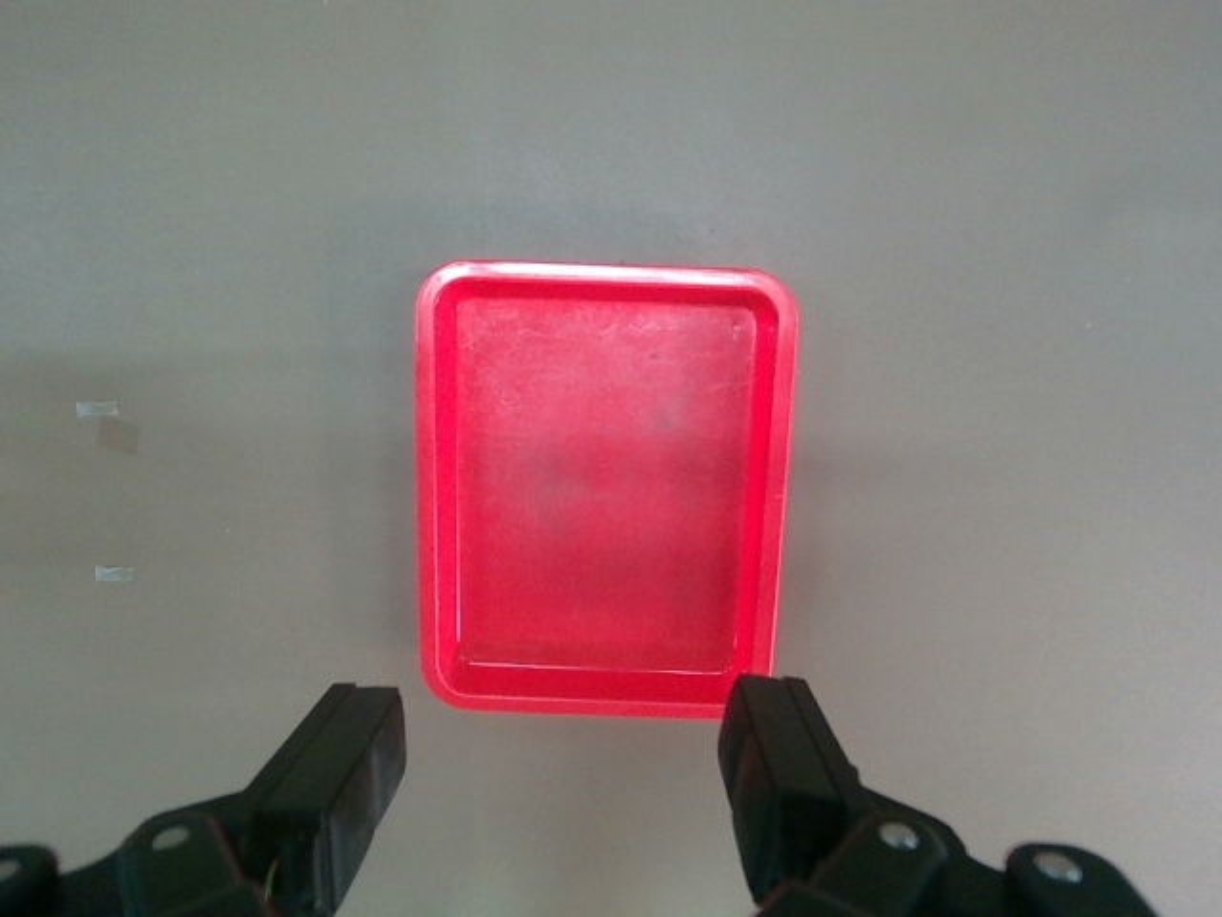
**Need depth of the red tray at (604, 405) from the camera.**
550 mm

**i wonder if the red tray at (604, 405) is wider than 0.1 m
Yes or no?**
Yes

